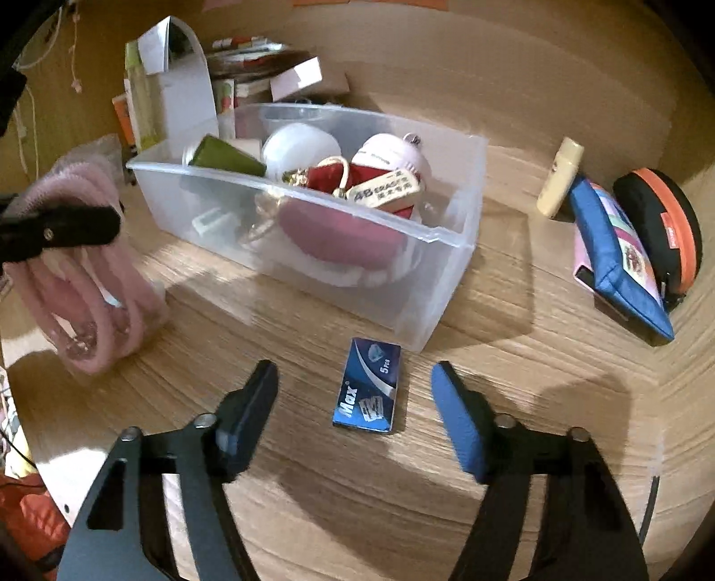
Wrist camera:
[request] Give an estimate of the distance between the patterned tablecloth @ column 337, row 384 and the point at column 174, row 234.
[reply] I can't spot any patterned tablecloth.
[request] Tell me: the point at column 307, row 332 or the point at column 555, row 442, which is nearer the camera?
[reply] the point at column 555, row 442
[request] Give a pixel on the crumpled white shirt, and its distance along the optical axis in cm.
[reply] I can't answer that: there isn't a crumpled white shirt in the photo.
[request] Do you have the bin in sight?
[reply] yes
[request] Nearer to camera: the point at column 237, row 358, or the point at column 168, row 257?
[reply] the point at column 237, row 358
